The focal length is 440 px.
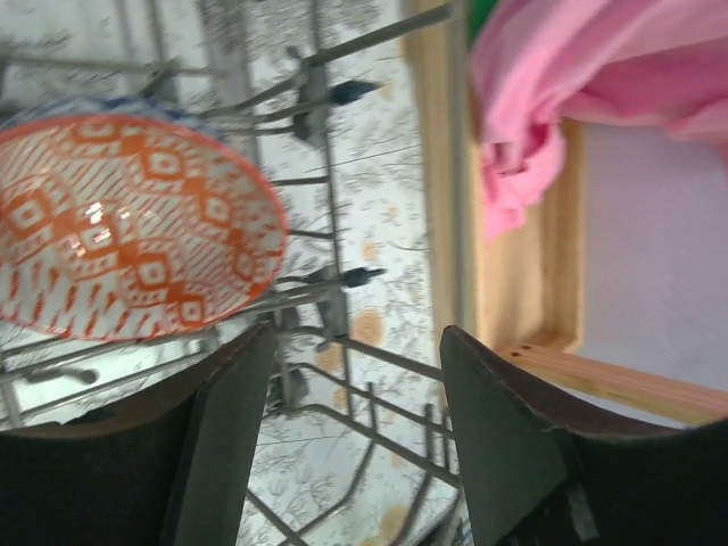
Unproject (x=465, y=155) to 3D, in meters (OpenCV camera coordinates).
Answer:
(0.080, -0.100, 0.358)

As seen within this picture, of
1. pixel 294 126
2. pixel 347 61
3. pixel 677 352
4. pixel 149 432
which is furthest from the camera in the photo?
pixel 677 352

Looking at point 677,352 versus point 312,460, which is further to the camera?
point 677,352

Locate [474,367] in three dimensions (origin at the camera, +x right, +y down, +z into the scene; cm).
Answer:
(2.7, 2.2, 11.0)

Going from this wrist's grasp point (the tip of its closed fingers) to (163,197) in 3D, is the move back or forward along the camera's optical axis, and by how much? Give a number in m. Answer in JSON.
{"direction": "forward", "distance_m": 0.055}

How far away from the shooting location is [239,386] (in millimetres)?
113

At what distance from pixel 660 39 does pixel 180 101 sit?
0.378 metres

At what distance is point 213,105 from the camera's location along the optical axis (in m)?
0.261

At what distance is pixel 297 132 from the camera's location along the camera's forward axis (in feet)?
0.752

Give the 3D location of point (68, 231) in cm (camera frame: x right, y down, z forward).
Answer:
(-13.1, -2.1, 19.2)

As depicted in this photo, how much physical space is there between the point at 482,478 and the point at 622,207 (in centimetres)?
49.2

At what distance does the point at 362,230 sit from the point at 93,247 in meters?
0.198

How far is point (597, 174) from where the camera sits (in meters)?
0.508

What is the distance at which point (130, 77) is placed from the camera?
231 millimetres

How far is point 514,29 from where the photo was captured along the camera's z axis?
0.290m

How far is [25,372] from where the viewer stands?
0.694ft

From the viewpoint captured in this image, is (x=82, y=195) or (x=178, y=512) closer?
(x=178, y=512)

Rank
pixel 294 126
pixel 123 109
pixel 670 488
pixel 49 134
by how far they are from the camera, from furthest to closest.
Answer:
pixel 294 126, pixel 49 134, pixel 123 109, pixel 670 488

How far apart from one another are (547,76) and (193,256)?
0.990 ft

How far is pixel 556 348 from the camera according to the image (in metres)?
0.539

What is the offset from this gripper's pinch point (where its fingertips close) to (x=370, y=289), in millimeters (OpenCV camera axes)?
(7, -10, 219)

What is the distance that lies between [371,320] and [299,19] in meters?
0.229

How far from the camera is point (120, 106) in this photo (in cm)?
13.4

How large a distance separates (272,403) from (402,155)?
22.5cm

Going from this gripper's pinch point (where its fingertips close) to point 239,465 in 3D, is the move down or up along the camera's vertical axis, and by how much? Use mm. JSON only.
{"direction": "down", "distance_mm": 30}

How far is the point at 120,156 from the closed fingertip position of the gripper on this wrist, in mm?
126

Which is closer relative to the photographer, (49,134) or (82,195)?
(49,134)
